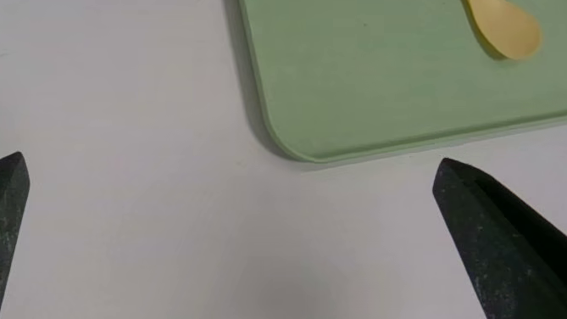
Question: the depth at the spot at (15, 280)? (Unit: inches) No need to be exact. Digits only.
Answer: 11

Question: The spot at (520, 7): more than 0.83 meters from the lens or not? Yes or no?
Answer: no

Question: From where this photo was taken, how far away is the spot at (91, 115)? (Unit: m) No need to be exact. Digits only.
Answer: 0.30

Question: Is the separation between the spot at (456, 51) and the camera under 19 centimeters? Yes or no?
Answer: no

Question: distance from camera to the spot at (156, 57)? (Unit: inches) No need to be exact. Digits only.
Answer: 13

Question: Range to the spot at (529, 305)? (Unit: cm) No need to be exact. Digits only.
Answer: 10

